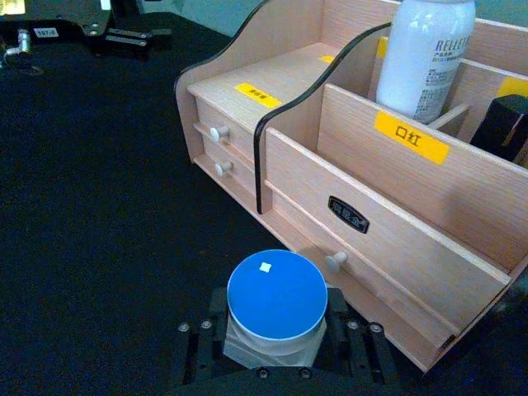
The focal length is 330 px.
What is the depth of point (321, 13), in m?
0.343
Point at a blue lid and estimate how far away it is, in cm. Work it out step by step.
Location: (277, 296)
Endpoints: (228, 294), (327, 294)
Size in pixels = 327 - 228 = 99 px
Actual size: about 5.3 cm
Distance from the camera = focal length * actual size / size in pixels = 330 * 5.3 / 99 = 17.7 cm
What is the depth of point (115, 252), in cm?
26.4
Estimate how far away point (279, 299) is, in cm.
16.9
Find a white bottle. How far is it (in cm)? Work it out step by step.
Location: (431, 30)
Endpoints: (390, 38), (458, 65)
Size in pixels = sqrt((458 - 390)^2 + (65 - 38)^2) = 73 px
Actual size: about 4.3 cm
Distance from the camera = focal length * actual size / size in pixels = 330 * 4.3 / 73 = 19.4 cm
